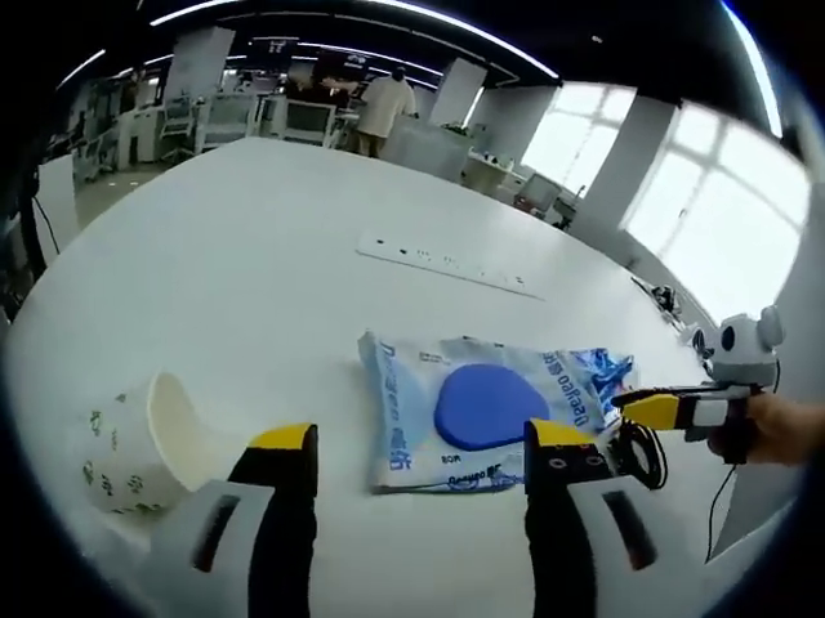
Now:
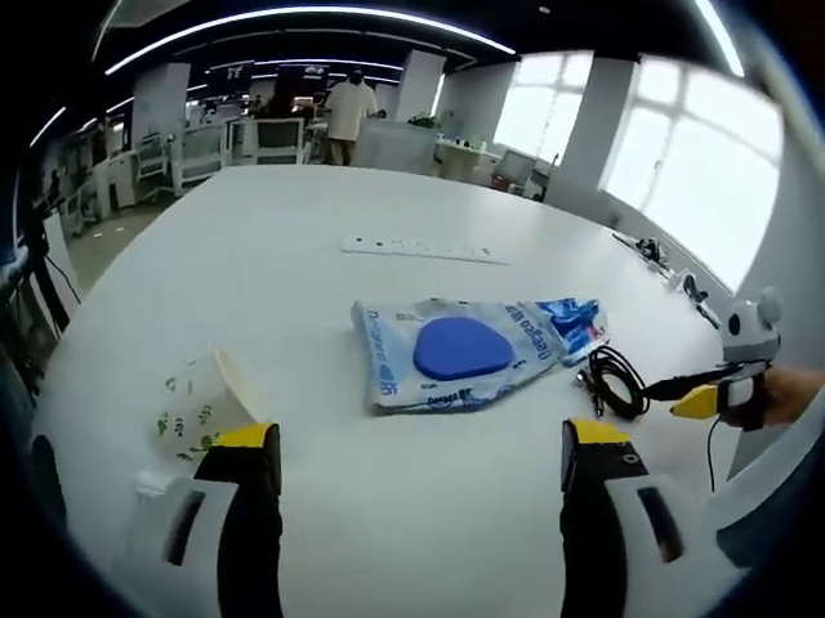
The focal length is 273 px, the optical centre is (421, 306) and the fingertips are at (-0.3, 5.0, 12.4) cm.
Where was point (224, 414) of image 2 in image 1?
[158, 488]
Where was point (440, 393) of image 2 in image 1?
[464, 470]
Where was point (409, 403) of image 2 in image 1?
[424, 483]
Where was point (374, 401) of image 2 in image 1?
[380, 480]
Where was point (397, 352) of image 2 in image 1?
[415, 408]
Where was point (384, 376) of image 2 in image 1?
[396, 443]
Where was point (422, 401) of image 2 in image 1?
[441, 480]
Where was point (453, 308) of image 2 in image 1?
[486, 351]
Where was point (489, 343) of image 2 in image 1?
[524, 402]
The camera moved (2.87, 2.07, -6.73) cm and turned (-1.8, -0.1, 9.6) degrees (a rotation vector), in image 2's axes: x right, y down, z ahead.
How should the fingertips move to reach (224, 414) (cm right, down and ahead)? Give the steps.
Same point in image 1: (158, 488)
Lens distortion: too large to triangulate
Estimated depth ≈ 11.7 cm
Right of the camera ≈ -11.4 cm
Down from the camera ≈ 6.2 cm
From the fingertips = (right, down, depth) − fingertips = (-11.4, 6.2, 11.7) − (-0.3, 5.0, 12.4) = (-11.1, 1.2, -0.7) cm
Between the fingers? no
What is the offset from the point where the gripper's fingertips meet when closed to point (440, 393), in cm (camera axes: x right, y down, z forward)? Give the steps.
Same point in image 1: (464, 470)
Lens distortion: too large to triangulate
Estimated depth ≈ 22.0 cm
Right of the camera ≈ 1.6 cm
Down from the camera ≈ 7.3 cm
From the fingertips = (right, down, depth) − fingertips = (1.6, 7.3, 22.0) − (-0.3, 5.0, 12.4) = (1.9, 2.3, 9.6) cm
Between the fingers? no
